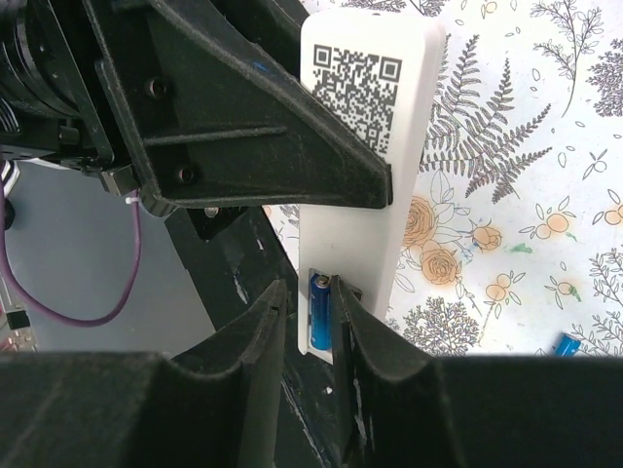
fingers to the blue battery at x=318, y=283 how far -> The fingertips are 0.5 centimeters from the blue battery at x=318, y=283.
